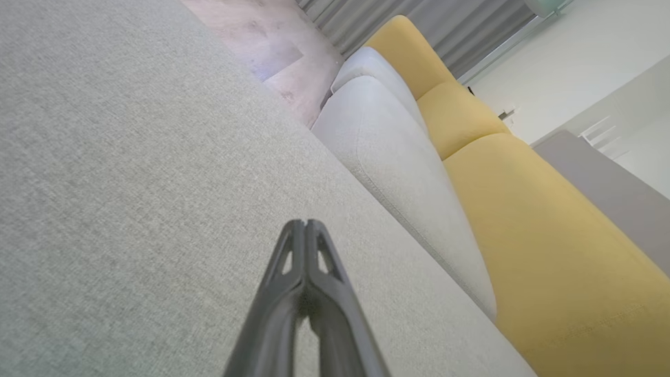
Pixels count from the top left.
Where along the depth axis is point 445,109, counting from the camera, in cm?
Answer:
Approx. 218 centimetres
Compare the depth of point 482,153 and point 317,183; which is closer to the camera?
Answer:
Point 317,183
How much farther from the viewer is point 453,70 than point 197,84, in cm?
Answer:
Approx. 325 centimetres
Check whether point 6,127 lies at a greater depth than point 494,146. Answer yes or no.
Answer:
No
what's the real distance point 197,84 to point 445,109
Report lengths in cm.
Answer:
Approx. 210 centimetres
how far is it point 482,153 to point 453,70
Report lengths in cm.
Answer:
Approx. 229 centimetres
